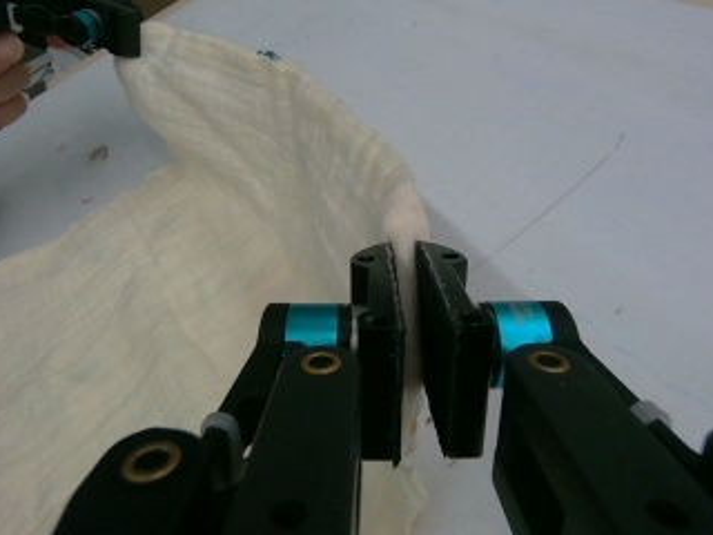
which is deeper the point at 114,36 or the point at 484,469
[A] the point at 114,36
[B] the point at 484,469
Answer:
[A] the point at 114,36
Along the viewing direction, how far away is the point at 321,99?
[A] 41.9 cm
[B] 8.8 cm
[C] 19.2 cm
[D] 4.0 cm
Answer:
[C] 19.2 cm
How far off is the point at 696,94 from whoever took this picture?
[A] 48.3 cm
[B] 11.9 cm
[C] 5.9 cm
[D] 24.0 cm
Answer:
[D] 24.0 cm
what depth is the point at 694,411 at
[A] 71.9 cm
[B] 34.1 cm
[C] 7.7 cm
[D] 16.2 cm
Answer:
[D] 16.2 cm
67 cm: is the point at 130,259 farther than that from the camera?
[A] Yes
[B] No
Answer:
[B] No
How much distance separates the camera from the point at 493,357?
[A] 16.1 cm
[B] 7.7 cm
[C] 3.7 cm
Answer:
[B] 7.7 cm
